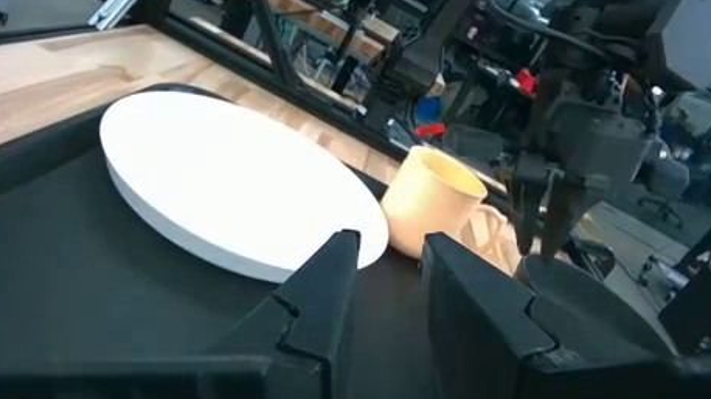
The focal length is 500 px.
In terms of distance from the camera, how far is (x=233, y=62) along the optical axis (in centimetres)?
73.8

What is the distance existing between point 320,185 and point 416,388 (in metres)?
0.23

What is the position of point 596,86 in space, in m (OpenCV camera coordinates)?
(0.182, -0.086, 0.377)

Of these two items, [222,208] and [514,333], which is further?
[222,208]

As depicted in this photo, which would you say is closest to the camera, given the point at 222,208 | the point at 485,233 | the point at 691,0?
the point at 691,0

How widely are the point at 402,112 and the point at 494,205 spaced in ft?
0.69

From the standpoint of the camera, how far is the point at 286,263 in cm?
36.3

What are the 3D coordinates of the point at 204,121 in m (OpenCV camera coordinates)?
(-0.150, -0.077, 0.495)

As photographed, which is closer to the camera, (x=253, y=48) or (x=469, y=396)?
(x=469, y=396)

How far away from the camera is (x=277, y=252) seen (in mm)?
397

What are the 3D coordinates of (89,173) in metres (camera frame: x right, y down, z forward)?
(-0.198, -0.020, 0.372)

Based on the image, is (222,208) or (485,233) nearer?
(222,208)

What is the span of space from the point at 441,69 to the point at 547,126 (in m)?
0.33

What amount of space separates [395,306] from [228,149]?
22.1 cm

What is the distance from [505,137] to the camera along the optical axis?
394 millimetres

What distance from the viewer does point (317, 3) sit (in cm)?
169.1

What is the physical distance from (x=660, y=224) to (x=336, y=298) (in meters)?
5.37

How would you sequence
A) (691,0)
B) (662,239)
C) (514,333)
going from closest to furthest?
(514,333), (691,0), (662,239)

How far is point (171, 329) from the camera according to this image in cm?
29.3

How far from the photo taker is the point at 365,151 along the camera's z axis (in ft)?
2.39

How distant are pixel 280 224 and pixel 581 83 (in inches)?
10.50

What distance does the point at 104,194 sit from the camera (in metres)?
0.36

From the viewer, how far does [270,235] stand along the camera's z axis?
412mm
